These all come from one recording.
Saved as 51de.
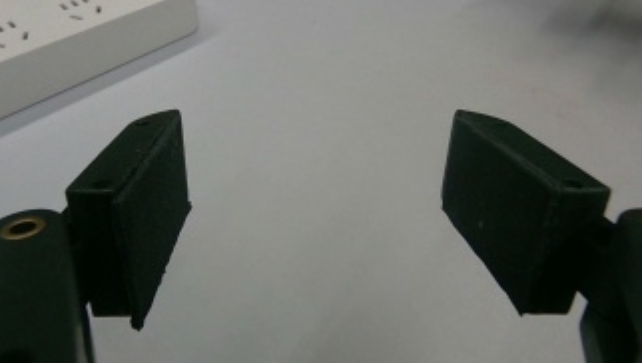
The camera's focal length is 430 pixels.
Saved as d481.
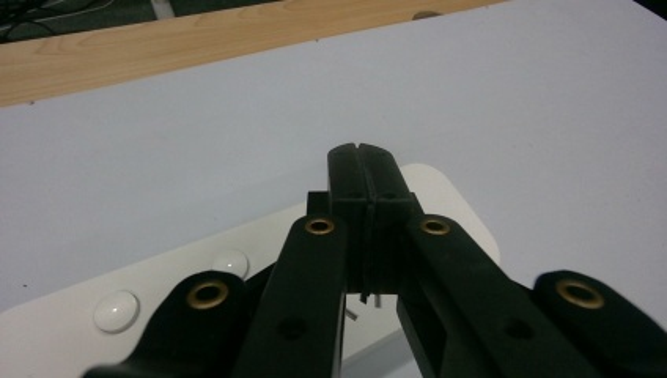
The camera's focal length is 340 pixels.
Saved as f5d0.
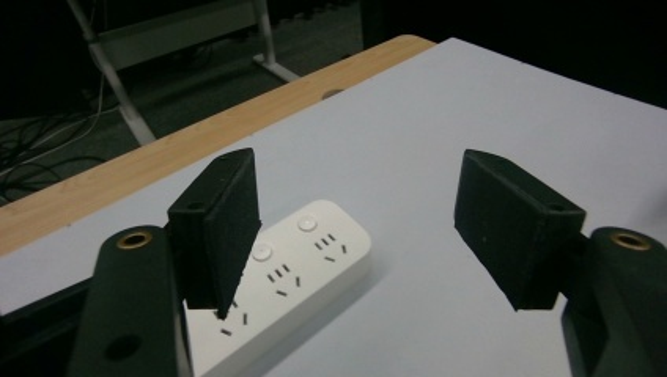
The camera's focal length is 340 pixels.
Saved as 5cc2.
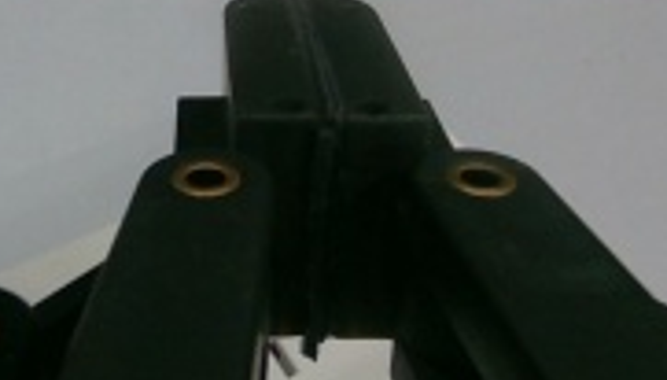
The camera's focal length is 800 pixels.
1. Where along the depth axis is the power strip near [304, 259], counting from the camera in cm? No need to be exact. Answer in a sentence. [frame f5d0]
By my estimate, the power strip near [304, 259] is 25 centimetres from the camera.
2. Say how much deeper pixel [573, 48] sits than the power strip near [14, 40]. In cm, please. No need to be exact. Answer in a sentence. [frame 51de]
Along the viewing axis, pixel [573, 48] lies beyond the power strip near [14, 40] by 13 centimetres.
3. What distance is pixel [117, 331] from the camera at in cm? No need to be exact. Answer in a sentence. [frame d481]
Seen from the camera, pixel [117, 331] lies at a depth of 12 centimetres.
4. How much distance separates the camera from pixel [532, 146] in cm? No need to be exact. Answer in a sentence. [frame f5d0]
The estimated depth of pixel [532, 146] from the camera is 38 centimetres.
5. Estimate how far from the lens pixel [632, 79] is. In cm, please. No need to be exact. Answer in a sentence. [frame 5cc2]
Along the camera's viewing axis, pixel [632, 79] is 27 centimetres out.
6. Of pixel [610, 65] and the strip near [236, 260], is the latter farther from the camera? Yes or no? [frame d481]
no
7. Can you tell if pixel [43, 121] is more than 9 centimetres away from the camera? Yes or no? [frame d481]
yes
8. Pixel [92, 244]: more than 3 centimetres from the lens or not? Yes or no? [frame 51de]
yes
